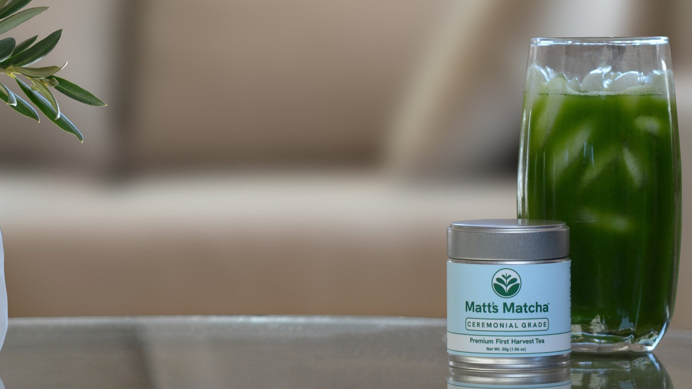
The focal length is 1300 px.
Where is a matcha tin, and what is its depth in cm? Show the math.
Pixel: (509, 295)
Endpoints: (507, 219), (511, 369)
Size in the image = sqrt((511 - 507)**2 + (369 - 219)**2) = 150 px
Physical size ~ 7.0 cm
Distance = focal length * physical size / size in the image = 1300 * 7.0 / 150 = 60.7 cm
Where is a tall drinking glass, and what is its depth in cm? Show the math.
Pixel: (607, 180)
Endpoints: (589, 39), (629, 349)
Size in the image = sqrt((629 - 589)**2 + (349 - 39)**2) = 313 px
Physical size ~ 16.0 cm
Distance = focal length * physical size / size in the image = 1300 * 16.0 / 313 = 66.5 cm
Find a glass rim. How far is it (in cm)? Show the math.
Pixel: (599, 41)
Endpoints: (530, 41), (668, 41)
Size in the image = 668 - 530 = 138 px
Physical size ~ 7.1 cm
Distance = focal length * physical size / size in the image = 1300 * 7.1 / 138 = 66.9 cm
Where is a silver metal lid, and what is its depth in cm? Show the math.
Pixel: (508, 240)
Endpoints: (448, 240), (569, 239)
Size in the image = sqrt((569 - 448)**2 + (240 - 239)**2) = 121 px
Physical size ~ 5.6 cm
Distance = focal length * physical size / size in the image = 1300 * 5.6 / 121 = 60.2 cm
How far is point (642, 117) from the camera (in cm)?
66.5
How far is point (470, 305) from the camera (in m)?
0.610
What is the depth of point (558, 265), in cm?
61.0
